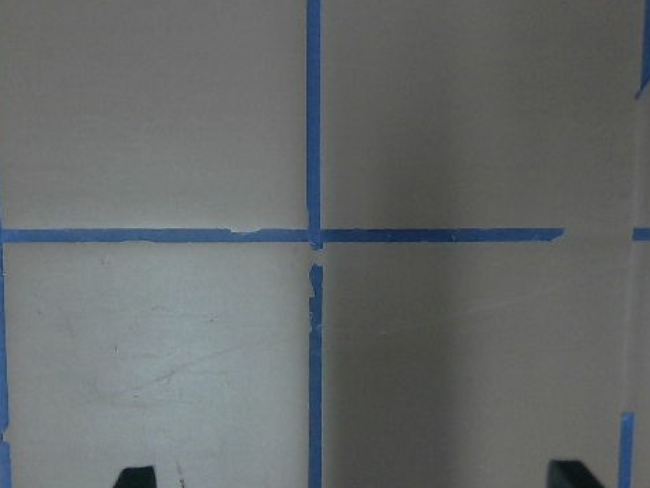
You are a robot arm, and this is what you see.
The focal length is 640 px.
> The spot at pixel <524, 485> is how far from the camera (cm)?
about 50.1 centimeters
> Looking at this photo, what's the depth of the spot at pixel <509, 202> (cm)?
about 48.0 centimeters
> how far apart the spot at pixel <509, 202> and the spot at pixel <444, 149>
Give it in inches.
about 2.5 inches
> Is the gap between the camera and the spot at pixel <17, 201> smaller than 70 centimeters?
yes
